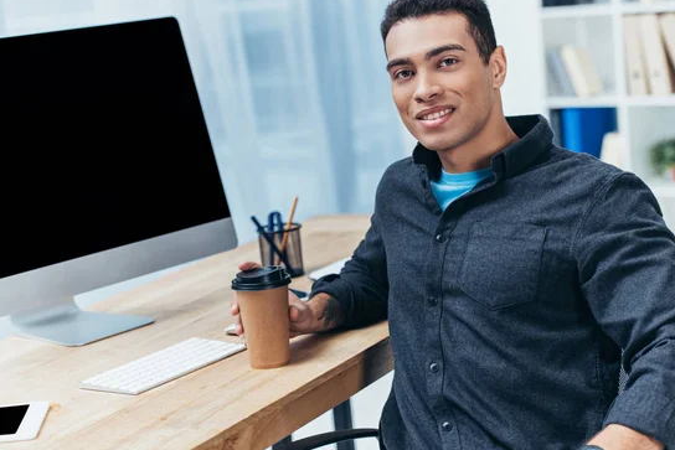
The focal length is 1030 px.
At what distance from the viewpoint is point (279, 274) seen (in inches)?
60.2

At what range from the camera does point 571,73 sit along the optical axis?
4.18m

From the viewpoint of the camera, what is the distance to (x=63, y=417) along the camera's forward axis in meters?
1.43

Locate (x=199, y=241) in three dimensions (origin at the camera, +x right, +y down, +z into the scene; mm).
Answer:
(-266, 31, 1980)

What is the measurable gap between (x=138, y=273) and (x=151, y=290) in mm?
247

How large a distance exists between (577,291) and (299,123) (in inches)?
108

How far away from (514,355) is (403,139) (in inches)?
132

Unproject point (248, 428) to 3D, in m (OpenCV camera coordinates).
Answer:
(-0.12, 0.27, 1.37)

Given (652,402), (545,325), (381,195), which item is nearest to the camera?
(652,402)

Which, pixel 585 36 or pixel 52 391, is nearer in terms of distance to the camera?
pixel 52 391

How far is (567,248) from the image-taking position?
1417mm

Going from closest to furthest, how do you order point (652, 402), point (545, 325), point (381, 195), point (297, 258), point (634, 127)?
point (652, 402) < point (545, 325) < point (381, 195) < point (297, 258) < point (634, 127)

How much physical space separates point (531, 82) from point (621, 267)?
10.00ft

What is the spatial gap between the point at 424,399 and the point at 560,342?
240 mm

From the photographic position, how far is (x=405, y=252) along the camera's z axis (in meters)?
1.63

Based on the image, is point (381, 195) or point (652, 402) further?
point (381, 195)

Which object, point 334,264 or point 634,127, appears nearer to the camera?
point 334,264

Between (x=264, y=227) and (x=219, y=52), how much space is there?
158cm

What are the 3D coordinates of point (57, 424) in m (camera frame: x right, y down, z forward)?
(-0.38, 0.27, 1.40)

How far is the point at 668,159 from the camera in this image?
406 cm

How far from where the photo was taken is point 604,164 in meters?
1.48

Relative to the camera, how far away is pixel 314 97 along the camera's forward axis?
4.16m

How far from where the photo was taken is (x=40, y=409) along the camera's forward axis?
56.9 inches
